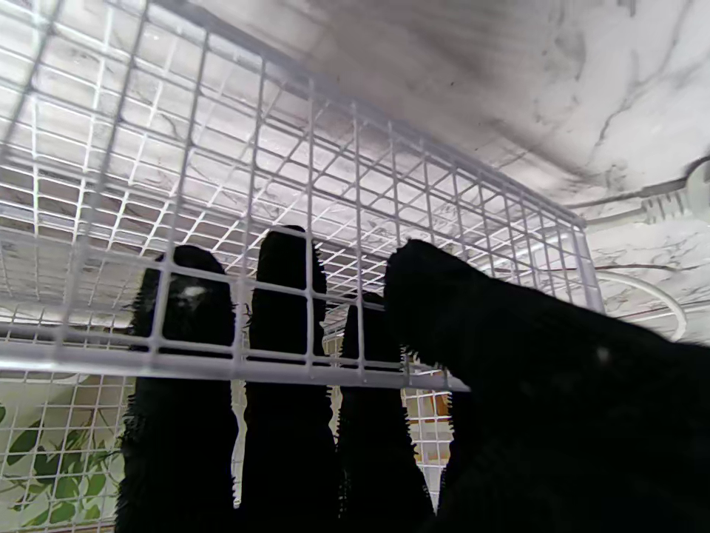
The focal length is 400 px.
> Find the distance between point (416, 38) and the camera. Roughly is fine. Reply in plain English.
Point (416, 38) sits about 0.12 m away.
> Distance from camera: which is greater, point (546, 91) or point (656, 255)? Reply in plain English.
It would be point (656, 255).
> What's the camera depth reading for point (425, 40)? Roughly is fine. Reply in plain English.
The depth is 0.12 m.
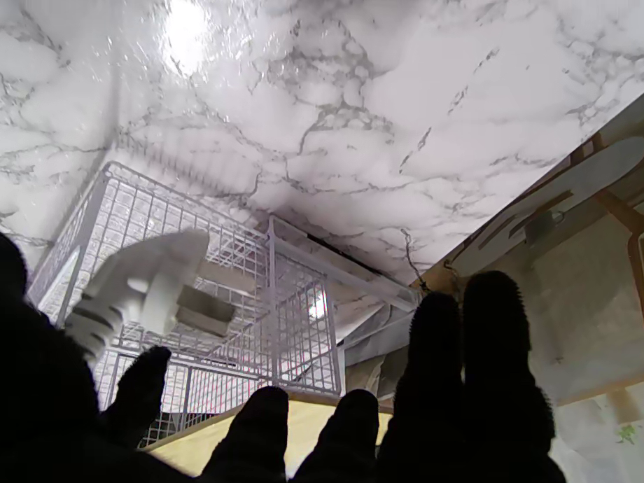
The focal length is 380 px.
> Find the distance between point (502, 136) and the camera. Roughly is fine. Reply in plain English.
Point (502, 136) sits about 0.34 m away.
> Distance from camera: which is greater, point (598, 192) or point (619, 349)? Reply in plain English.
It would be point (598, 192).
> What's the camera depth reading for point (264, 251)? Roughly is fine. Reply in plain English.
The depth is 0.38 m.
